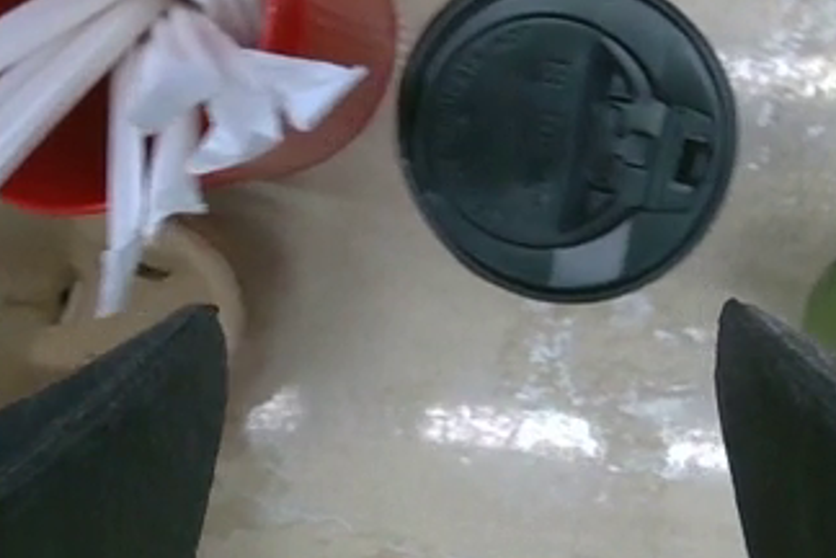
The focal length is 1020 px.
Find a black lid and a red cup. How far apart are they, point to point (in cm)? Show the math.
Black lid: at (568, 112), depth ~ 26.1 cm
Red cup: at (328, 1), depth ~ 27.4 cm
Difference across the image ~ 7.1 cm
Depth difference = 27.4 - 26.1 = 1.3 cm
Distance = sqrt(difference across the image**2 + depth difference**2) = sqrt(7.1**2 + 1.3**2) = 7.2 cm
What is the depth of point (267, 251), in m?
0.391
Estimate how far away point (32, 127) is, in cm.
24.3
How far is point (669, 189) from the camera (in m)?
0.257
